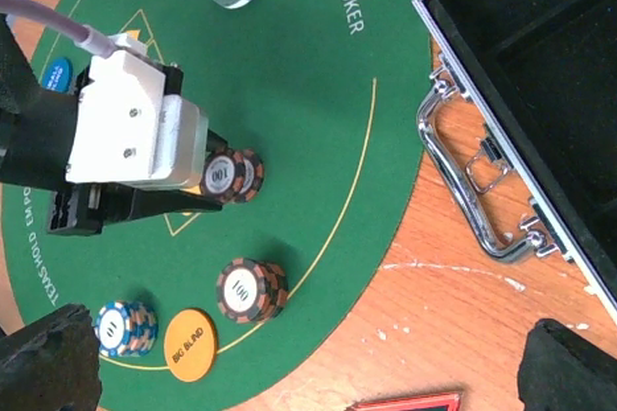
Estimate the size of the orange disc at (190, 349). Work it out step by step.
True size ≈ 4.8 cm
Opposite edges: (190, 309), (190, 381)
Size in pixels = 381 - 309 = 72 px
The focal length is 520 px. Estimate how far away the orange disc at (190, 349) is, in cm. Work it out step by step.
Depth = focal length * true size / size in pixels = 520 * 4.8 / 72 = 34.7 cm
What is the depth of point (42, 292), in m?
0.480
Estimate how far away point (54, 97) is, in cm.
28.0
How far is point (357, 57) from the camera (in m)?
0.349
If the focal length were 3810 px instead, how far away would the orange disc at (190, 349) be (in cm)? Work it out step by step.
Depth = focal length * true size / size in pixels = 3810 * 4.8 / 72 = 254.0 cm
